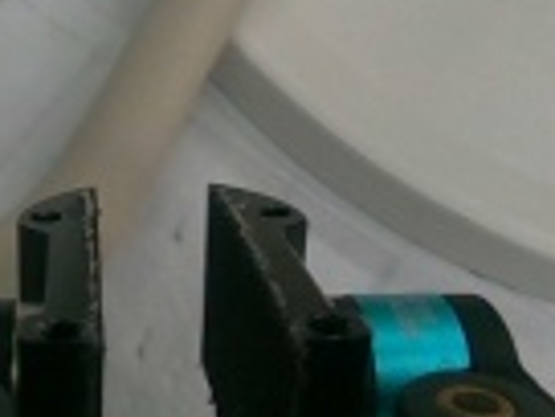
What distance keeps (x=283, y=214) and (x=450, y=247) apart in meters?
0.058

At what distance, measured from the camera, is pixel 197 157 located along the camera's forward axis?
0.140 meters

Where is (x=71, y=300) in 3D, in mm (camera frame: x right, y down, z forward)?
(-18, 8, 75)

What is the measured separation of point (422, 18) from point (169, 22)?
0.039 metres

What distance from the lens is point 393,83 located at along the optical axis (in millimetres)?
141

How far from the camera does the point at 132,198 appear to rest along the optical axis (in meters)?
0.130

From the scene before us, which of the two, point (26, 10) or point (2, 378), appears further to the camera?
point (26, 10)

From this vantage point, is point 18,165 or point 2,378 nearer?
point 2,378

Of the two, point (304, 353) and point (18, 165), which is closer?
point (304, 353)

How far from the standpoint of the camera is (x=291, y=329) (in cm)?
7.4

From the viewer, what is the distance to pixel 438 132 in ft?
0.458

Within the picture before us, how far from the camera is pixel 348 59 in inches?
5.52

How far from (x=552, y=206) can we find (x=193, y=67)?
0.055 meters

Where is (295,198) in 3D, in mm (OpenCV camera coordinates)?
(2, -2, 142)

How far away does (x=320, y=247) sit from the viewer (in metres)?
0.140

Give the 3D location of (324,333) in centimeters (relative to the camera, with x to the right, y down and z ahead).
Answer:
(0.3, 1.0, 7.5)

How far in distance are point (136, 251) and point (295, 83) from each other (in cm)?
3.4

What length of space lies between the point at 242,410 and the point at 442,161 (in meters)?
0.064

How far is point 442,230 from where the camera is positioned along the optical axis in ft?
0.461

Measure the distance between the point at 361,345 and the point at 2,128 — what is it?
8.0 cm

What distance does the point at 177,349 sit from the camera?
128 millimetres
